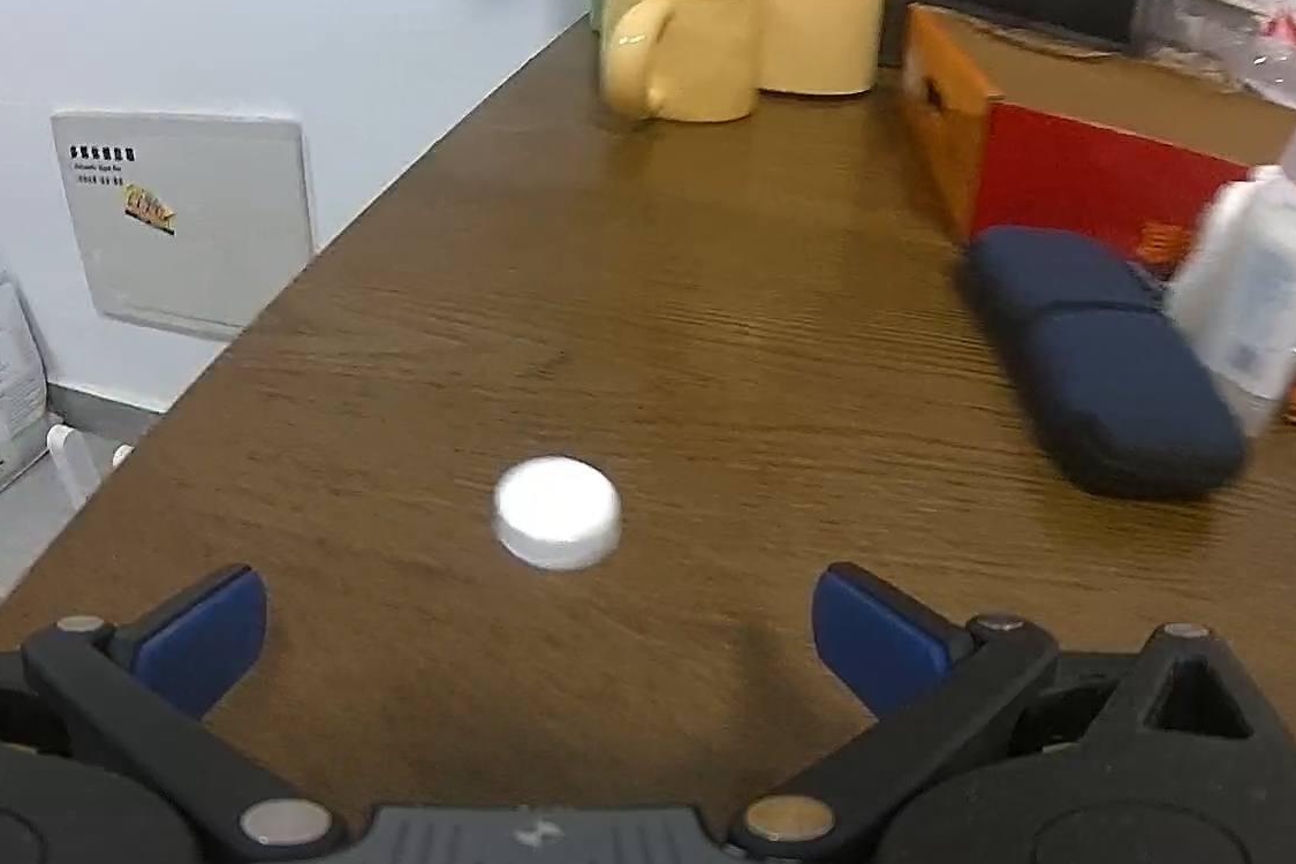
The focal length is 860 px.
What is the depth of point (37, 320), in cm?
129.6
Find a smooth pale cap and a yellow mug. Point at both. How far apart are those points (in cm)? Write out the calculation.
Smooth pale cap: pixel (555, 507), depth ~ 20.3 cm
Yellow mug: pixel (683, 33), depth ~ 44.1 cm
Gap in the image plane ~ 22.5 cm
Depth gap = 44.1 - 20.3 = 23.8 cm
Straight-line distance = sqrt(gap in the image plane**2 + depth gap**2) = sqrt(22.5**2 + 23.8**2) = 32.8 cm
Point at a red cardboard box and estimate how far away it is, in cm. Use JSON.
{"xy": [1029, 128], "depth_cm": 30.3}
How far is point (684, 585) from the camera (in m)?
0.195
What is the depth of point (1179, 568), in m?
0.189
